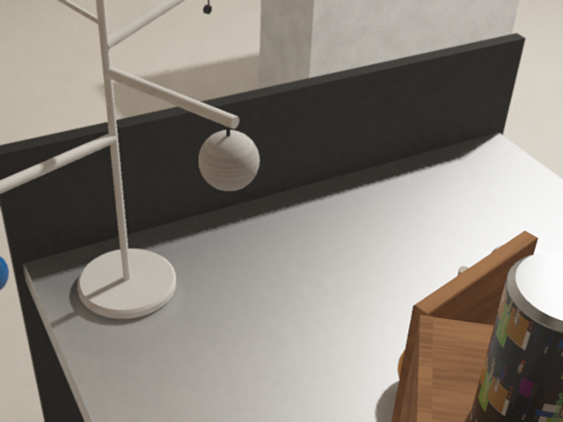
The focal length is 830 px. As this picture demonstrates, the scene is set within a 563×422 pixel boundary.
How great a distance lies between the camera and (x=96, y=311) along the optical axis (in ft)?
3.102

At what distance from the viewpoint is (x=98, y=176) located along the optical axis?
99.7cm

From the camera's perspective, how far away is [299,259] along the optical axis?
3.420 ft

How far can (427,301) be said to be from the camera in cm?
61.8

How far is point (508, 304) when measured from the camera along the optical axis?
1.491ft

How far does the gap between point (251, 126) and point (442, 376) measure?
1.885 feet

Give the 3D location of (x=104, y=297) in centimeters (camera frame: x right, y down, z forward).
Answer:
(-20.4, 10.0, 95.3)

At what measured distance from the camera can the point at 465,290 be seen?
633mm

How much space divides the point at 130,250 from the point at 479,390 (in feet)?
1.987

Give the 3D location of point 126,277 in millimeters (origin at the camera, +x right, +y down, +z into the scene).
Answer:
(-183, 78, 975)

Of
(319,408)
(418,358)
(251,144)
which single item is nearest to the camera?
(418,358)

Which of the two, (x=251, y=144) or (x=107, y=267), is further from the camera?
(x=107, y=267)

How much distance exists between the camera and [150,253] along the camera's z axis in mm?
1019

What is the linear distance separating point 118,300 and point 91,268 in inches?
2.66

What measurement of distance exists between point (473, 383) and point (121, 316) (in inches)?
19.51

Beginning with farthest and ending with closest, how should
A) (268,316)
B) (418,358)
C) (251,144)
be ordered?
(268,316), (251,144), (418,358)

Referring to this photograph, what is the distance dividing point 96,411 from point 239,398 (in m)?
0.146

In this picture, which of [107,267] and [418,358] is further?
[107,267]

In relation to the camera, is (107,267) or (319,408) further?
(107,267)

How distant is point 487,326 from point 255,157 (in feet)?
0.890

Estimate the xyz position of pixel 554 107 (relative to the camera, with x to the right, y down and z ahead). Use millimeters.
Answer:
(910, -344, 2751)

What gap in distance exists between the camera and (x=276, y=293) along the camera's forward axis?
39.02 inches

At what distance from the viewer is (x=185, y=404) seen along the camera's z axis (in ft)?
2.789
